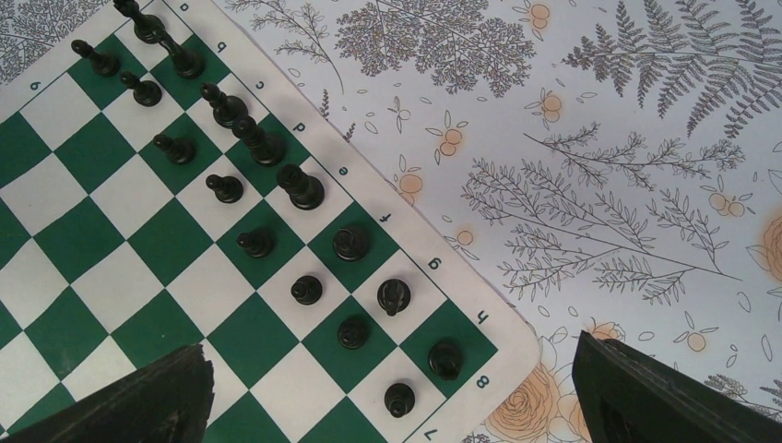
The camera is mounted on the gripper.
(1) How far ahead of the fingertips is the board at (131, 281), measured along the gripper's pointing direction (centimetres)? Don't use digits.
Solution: eleven centimetres
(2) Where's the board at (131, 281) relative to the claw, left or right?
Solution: left
